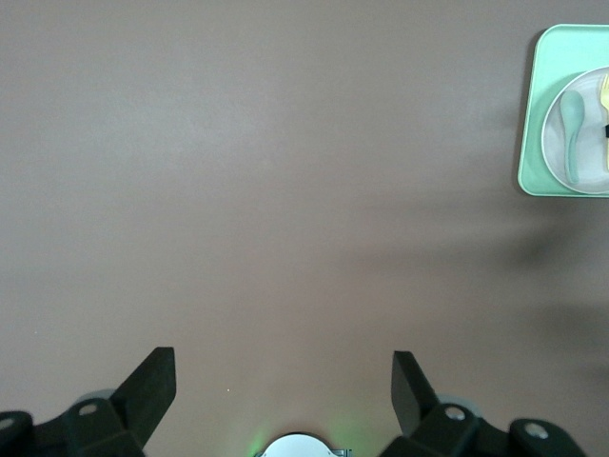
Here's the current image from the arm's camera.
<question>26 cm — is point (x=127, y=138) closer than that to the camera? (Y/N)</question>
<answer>N</answer>
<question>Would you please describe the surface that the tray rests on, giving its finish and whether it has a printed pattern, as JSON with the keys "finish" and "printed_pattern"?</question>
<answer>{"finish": "smooth with a slight sheen", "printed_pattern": false}</answer>
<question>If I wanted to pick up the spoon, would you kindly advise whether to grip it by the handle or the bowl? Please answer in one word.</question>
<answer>Handle</answer>
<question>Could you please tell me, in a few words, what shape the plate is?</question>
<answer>Round, partly out of view</answer>
